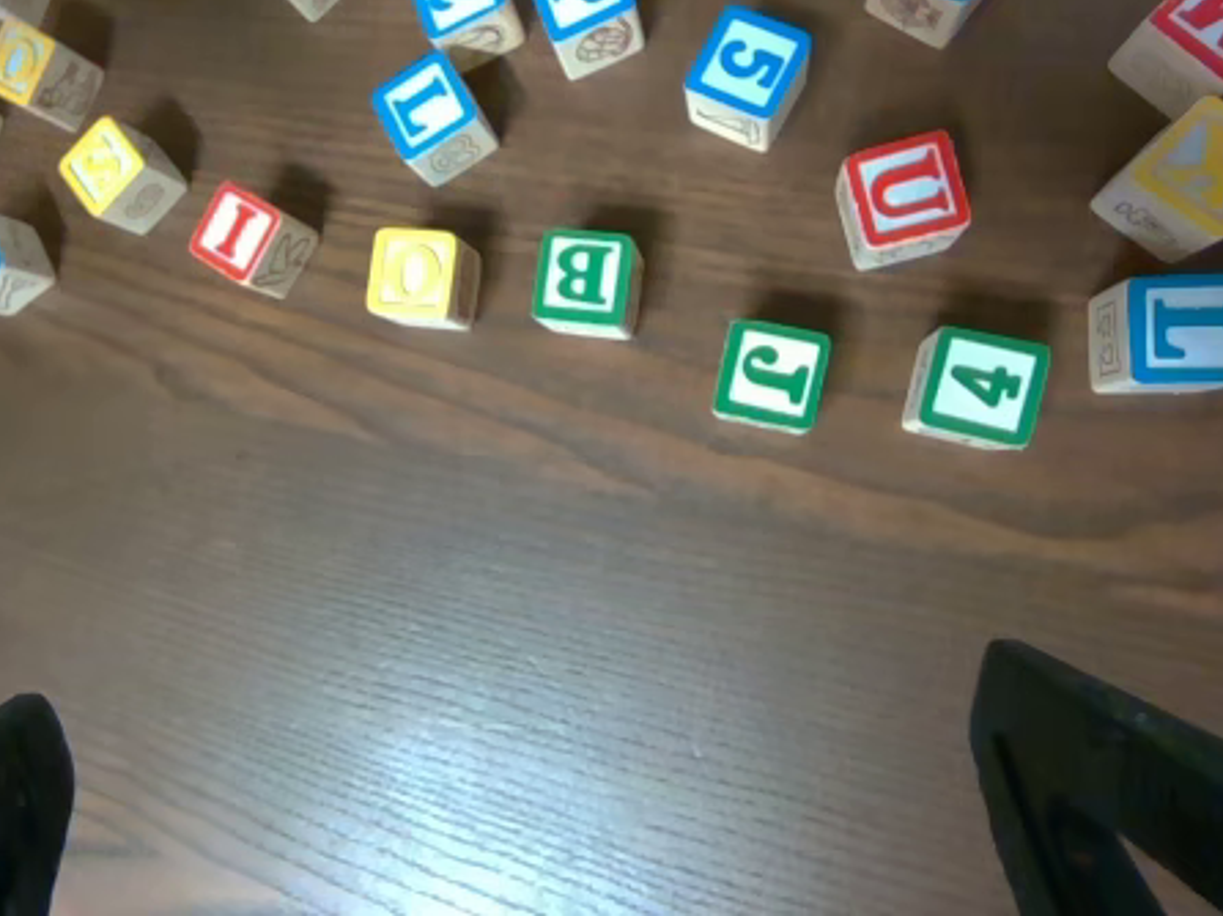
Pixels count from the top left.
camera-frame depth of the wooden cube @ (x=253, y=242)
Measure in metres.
Roughly 0.32 metres

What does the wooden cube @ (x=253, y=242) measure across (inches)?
Roughly 1 inch

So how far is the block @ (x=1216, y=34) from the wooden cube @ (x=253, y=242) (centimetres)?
Roughly 30 centimetres

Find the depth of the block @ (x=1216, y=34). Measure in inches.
Roughly 10 inches

